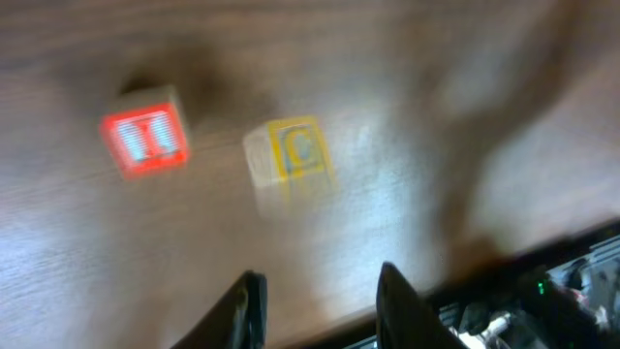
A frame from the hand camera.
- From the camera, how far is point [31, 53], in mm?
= 139
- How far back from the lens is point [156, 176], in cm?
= 18.7
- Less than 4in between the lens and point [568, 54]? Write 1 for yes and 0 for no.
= 0
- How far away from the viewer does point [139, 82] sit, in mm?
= 159
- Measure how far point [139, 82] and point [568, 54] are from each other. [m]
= 0.305
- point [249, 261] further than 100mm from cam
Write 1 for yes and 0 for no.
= 1
